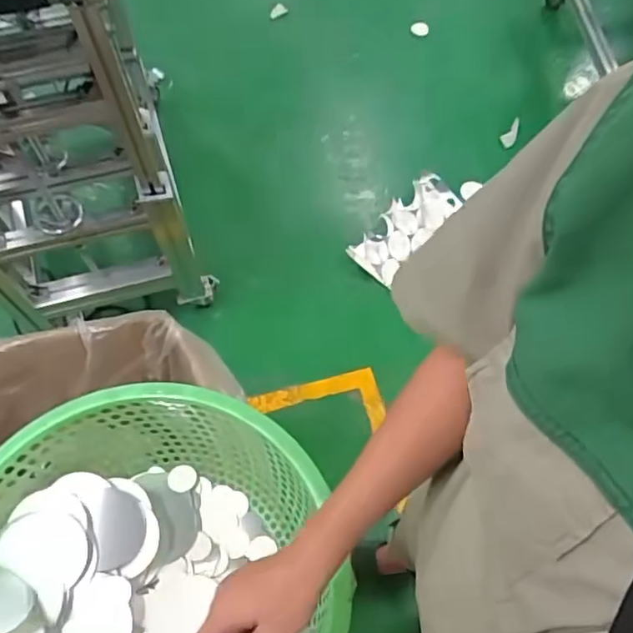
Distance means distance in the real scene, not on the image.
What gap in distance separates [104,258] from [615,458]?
1373 mm

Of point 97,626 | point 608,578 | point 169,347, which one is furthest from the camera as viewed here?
point 169,347

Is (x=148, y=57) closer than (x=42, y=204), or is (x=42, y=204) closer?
(x=42, y=204)

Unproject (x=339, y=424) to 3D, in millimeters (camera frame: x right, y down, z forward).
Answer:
(62, 300, 1574)

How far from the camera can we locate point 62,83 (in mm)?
1155

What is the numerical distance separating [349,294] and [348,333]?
123 millimetres

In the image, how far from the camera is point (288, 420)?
1.55 metres

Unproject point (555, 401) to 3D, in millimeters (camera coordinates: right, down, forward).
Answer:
(106, 38, 251)

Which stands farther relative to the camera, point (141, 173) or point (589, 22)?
point (589, 22)

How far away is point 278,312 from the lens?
5.670ft

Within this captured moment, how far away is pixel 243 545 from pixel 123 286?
0.91 meters

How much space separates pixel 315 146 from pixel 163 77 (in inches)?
21.00

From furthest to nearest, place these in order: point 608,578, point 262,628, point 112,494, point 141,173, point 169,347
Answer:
point 141,173 → point 169,347 → point 112,494 → point 262,628 → point 608,578

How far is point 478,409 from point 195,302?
1.34 meters

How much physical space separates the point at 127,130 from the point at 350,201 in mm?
816

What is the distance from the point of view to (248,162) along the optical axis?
73.42 inches

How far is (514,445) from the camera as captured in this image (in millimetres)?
273

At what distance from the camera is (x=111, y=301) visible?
1.49m

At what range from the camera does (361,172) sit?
6.321ft

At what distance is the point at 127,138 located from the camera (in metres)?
1.12

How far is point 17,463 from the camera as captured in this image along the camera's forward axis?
2.085 ft

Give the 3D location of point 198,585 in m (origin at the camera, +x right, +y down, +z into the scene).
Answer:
(-0.139, 0.317, 0.653)

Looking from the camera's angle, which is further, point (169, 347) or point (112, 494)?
point (169, 347)
